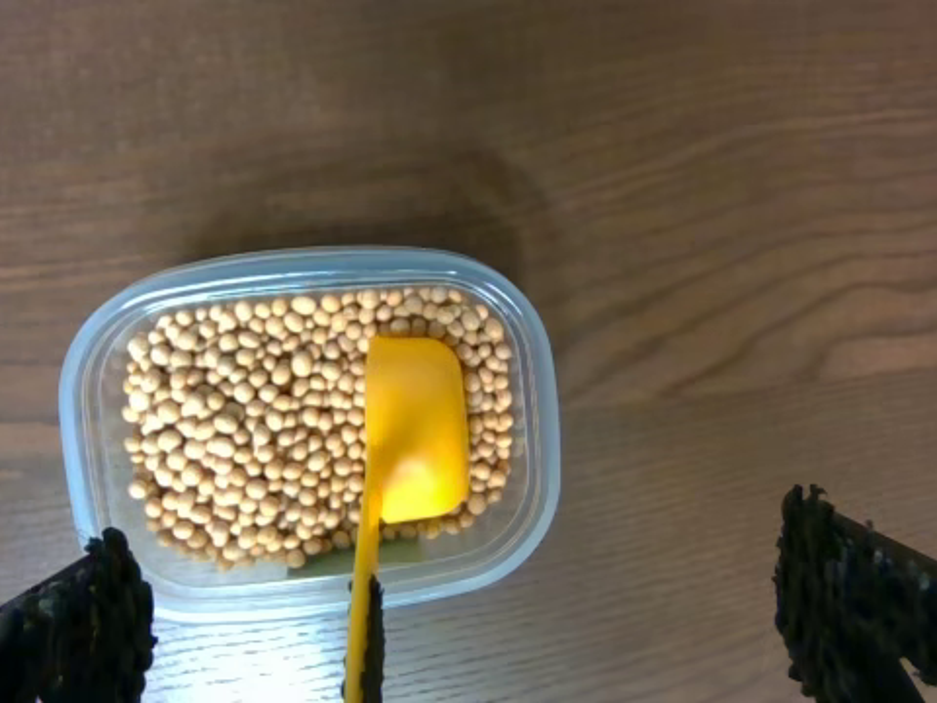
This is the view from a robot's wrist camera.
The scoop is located 11 centimetres from the end effector's fingertips.
